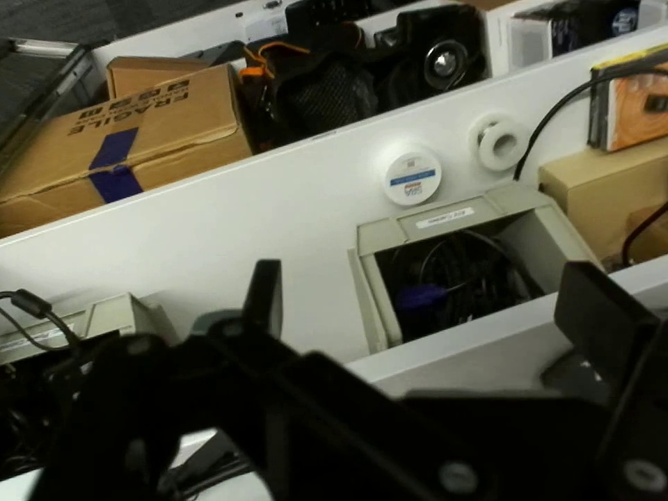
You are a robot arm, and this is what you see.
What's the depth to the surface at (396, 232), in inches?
20.4 inches.
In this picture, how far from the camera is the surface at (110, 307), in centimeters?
51.9 centimeters.
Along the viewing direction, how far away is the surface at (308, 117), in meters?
0.670 meters.
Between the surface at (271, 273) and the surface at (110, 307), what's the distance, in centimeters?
43.4 centimeters.
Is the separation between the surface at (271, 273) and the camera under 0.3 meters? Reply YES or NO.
YES.
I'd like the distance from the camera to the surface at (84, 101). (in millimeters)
1037 millimeters.
